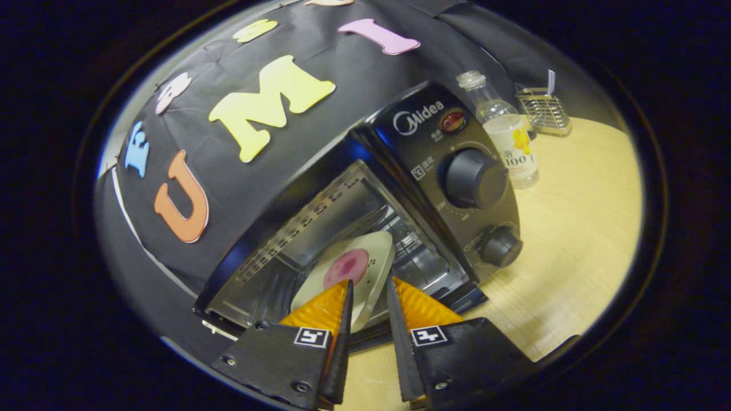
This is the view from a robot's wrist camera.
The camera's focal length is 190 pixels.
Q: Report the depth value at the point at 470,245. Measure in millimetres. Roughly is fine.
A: 107 mm
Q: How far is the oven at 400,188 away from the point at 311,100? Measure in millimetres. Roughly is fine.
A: 441 mm
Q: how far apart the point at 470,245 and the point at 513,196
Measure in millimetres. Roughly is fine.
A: 52 mm
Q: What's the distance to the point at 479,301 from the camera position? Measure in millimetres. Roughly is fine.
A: 123 mm
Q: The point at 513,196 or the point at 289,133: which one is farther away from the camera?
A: The point at 289,133
